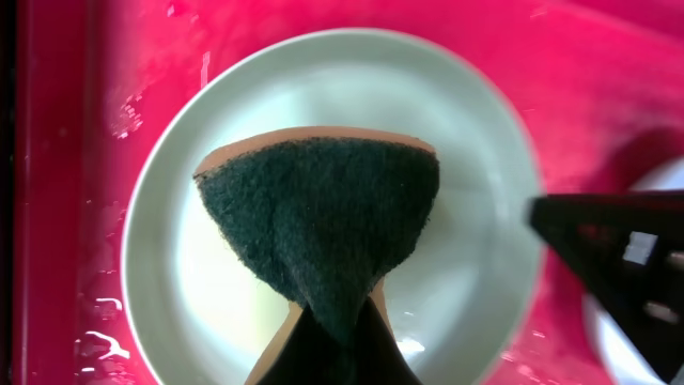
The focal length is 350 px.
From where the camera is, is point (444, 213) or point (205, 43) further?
point (444, 213)

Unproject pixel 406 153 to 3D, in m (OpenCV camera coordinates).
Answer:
(0.015, -0.009, 0.082)

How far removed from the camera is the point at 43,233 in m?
0.123

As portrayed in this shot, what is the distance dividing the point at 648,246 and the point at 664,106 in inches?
5.98

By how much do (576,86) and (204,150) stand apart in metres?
0.202

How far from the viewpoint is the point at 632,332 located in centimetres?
12.7

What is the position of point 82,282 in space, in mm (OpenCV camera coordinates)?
(-104, 36, 137)

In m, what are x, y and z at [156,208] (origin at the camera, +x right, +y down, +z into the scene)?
(-0.075, 0.006, 0.139)

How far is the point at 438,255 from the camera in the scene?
0.589 feet

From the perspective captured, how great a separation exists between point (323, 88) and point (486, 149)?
8.8 centimetres

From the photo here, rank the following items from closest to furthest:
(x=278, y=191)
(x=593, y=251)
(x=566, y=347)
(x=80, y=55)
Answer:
(x=278, y=191)
(x=80, y=55)
(x=593, y=251)
(x=566, y=347)

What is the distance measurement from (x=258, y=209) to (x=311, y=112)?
0.281 feet

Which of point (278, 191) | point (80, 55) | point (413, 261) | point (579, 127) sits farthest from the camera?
point (579, 127)

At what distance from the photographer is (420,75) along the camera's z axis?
0.158 meters

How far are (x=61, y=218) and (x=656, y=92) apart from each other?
0.322 metres

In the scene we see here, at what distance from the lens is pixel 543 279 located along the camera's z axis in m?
0.207

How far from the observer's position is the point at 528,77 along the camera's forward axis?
18.4 cm

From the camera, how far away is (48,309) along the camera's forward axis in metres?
0.130

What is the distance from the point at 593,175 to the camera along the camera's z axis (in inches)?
8.18

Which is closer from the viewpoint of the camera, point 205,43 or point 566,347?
point 205,43

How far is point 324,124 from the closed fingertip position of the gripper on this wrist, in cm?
8.8

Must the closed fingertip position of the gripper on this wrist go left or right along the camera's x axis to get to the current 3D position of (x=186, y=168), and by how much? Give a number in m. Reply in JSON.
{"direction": "left", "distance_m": 0.063}

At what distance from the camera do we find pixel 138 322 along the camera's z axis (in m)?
0.139

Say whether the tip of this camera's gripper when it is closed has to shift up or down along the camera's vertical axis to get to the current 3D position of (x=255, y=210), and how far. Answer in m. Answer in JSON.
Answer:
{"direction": "up", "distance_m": 0.030}

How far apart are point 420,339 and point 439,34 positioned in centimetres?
15.5

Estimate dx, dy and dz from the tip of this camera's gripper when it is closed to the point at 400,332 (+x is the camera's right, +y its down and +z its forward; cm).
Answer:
(3.1, 3.8, 8.5)

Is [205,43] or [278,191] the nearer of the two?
[278,191]
